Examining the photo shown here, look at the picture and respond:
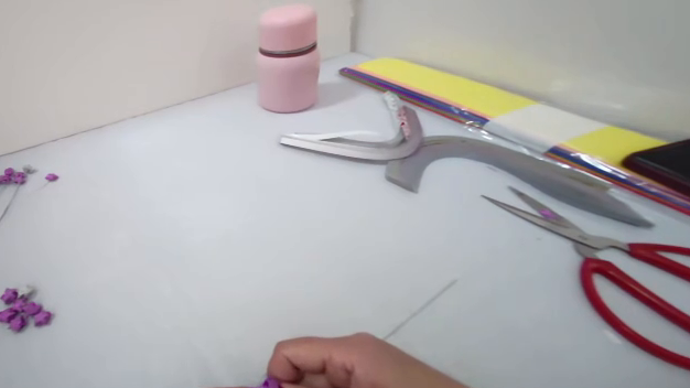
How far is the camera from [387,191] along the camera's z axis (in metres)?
0.392

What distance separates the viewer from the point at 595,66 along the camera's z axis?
481mm

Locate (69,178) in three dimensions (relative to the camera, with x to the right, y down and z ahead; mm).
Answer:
(-310, -14, 330)

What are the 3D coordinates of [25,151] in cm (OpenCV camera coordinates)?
(-42.0, -6.5, 34.9)

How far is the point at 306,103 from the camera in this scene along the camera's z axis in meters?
0.474

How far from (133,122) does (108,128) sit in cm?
4.1

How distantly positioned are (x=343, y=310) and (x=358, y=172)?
0.179m

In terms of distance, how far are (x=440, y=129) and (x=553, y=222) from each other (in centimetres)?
14.5

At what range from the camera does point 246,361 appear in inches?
9.93

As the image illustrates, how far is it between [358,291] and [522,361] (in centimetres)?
9.2

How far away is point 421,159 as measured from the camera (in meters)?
0.424

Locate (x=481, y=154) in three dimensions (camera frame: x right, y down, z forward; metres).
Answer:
(0.123, -0.058, 0.443)

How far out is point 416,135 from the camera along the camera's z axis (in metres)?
0.439

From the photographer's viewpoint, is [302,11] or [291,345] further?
[302,11]

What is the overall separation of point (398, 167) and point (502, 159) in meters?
0.100

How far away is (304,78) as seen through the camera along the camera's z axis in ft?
1.462

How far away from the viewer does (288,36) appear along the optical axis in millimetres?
380

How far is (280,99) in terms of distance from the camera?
17.90 inches

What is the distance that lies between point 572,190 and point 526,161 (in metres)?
0.046
